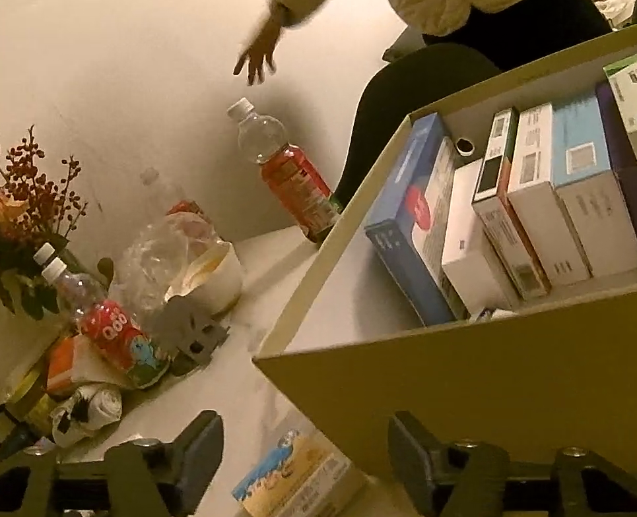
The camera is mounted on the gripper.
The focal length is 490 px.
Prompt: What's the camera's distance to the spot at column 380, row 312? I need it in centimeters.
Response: Depth: 31.4 cm.

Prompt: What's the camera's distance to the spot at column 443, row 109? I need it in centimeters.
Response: Depth: 41.4 cm.

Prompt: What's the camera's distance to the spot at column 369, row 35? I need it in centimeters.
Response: Depth: 137.4 cm.

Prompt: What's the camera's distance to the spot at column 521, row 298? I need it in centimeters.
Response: Depth: 31.4 cm.

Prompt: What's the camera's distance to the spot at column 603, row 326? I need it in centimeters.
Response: Depth: 13.5 cm.

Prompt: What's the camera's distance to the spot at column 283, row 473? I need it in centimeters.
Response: Depth: 30.2 cm.

